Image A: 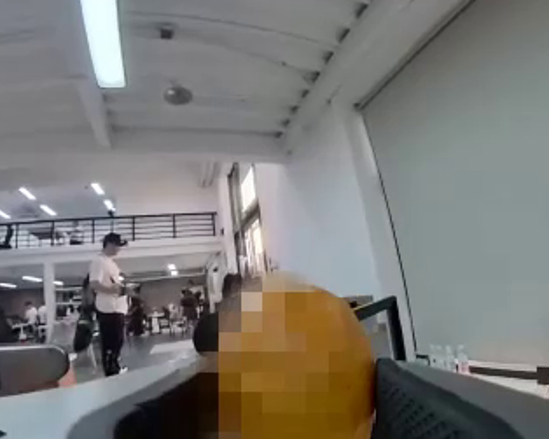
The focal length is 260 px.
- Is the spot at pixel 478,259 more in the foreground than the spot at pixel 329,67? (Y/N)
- Y
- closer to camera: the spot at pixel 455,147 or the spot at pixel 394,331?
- the spot at pixel 394,331
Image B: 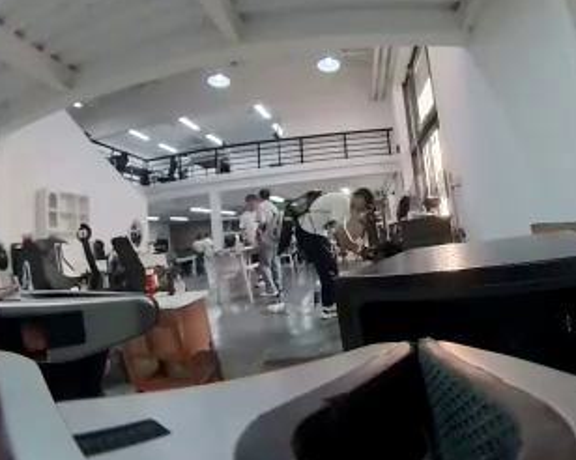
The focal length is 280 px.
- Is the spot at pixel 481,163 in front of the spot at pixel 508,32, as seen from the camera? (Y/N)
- N
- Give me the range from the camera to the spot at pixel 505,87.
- 4.6 ft
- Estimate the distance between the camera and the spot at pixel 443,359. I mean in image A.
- 4.8 ft
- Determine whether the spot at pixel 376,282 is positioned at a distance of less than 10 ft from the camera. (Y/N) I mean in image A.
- Y
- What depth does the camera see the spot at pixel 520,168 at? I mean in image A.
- 3.5 ft
